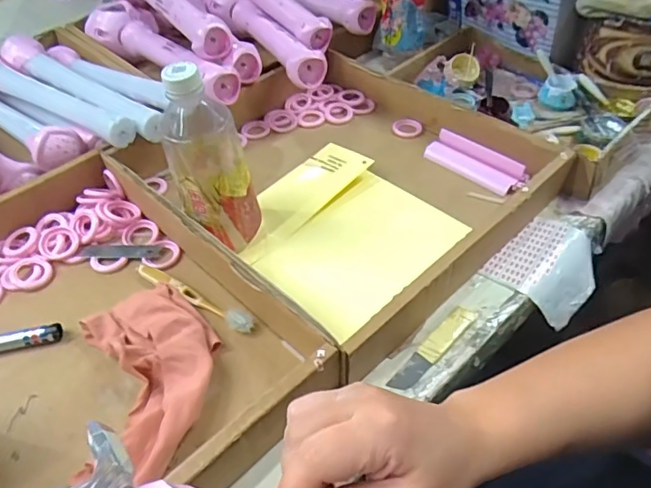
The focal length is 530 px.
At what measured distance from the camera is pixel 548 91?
68.5cm

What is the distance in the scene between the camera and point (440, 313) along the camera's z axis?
18.77 inches

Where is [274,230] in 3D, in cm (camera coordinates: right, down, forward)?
(-5.3, -1.4, 54.6)

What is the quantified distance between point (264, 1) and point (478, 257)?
0.48 meters

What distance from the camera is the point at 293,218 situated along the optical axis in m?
0.56

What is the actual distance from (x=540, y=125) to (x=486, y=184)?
131 millimetres

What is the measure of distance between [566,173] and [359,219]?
22.1cm

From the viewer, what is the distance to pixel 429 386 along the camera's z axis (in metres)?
0.42

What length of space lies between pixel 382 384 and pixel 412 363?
0.103 feet

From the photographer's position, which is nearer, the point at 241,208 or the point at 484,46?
the point at 241,208

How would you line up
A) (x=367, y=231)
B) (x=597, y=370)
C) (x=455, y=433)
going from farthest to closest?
(x=367, y=231)
(x=597, y=370)
(x=455, y=433)

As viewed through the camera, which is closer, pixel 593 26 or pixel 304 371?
pixel 304 371

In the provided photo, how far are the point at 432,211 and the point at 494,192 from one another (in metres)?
0.08

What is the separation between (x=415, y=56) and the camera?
2.389 feet

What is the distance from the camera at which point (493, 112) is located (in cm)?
64.9

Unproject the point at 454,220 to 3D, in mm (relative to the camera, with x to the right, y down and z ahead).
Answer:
(135, -25, 553)

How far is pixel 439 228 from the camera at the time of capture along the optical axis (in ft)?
1.82

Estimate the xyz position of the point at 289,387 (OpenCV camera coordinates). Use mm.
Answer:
(-25, 101, 369)

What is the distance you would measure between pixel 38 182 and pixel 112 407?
265 millimetres

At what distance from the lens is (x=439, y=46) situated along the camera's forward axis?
29.11 inches

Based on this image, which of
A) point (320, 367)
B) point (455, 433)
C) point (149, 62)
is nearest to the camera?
point (455, 433)

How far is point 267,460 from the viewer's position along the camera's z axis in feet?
1.24

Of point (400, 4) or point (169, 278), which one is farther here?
point (400, 4)
